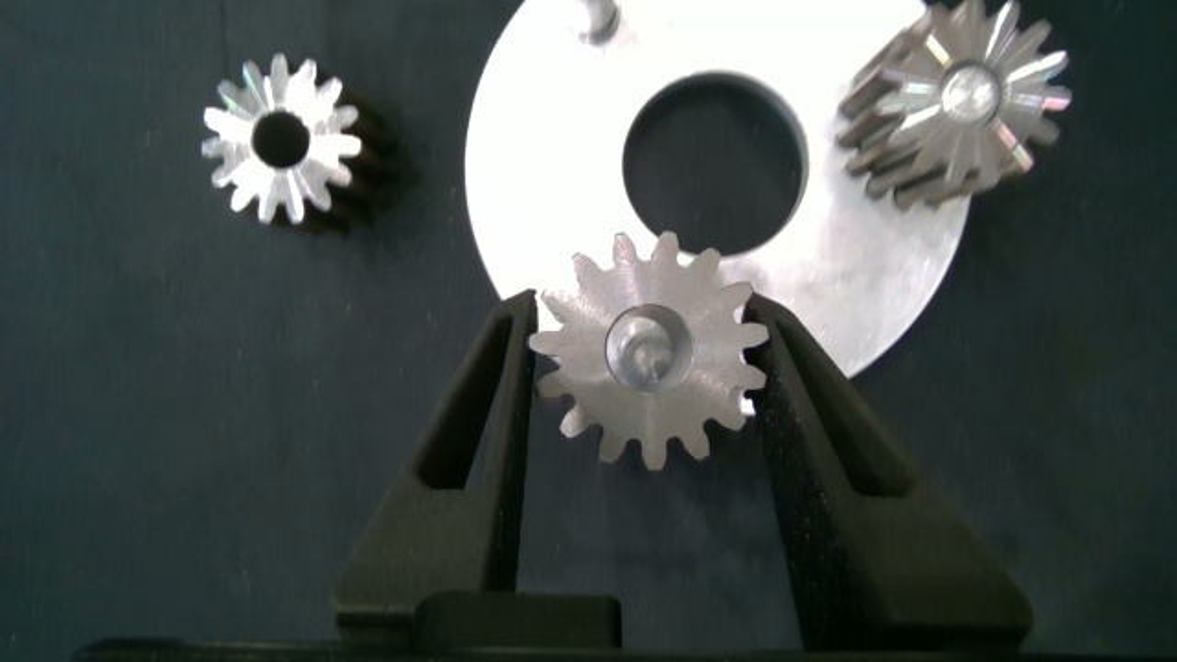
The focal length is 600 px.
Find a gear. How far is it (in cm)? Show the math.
Location: (651, 341)
Endpoints: (622, 233), (671, 437)
Apparent size = √((671 − 622)² + (437 − 233)²) = 210 px
Actual size ≈ 3.7 cm
Depth = focal length × actual size ÷ apparent size = 600 × 3.7 ÷ 210 = 10.6 cm
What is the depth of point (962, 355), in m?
0.170
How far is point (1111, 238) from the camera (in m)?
0.167
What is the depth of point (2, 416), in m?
0.183
